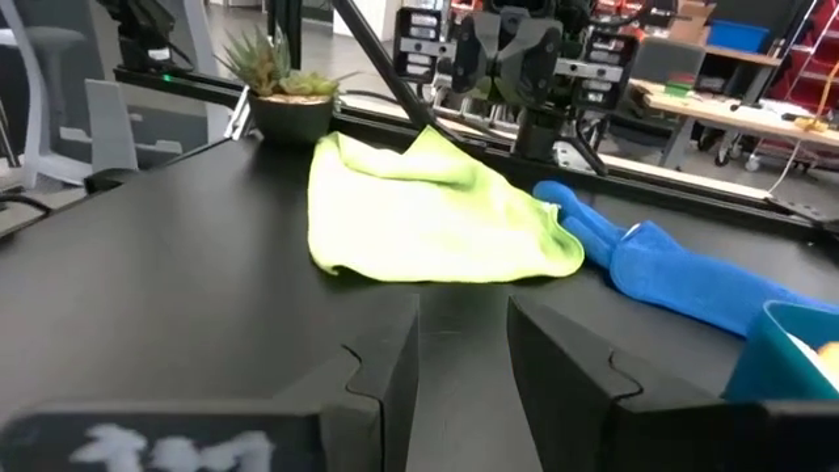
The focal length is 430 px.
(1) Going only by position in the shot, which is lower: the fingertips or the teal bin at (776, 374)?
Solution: the teal bin at (776, 374)
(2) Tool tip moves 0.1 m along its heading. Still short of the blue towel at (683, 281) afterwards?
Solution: yes
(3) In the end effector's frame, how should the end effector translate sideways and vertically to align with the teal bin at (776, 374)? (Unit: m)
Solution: right by 0.178; down by 0.091
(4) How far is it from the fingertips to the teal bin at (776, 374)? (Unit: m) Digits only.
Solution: 0.219
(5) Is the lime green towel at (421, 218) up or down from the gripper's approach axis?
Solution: down
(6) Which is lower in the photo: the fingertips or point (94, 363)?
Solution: point (94, 363)
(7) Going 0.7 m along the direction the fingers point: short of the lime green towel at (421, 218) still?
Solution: no
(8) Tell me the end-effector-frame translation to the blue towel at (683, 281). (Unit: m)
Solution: right by 0.200; down by 0.097; forward by 0.213
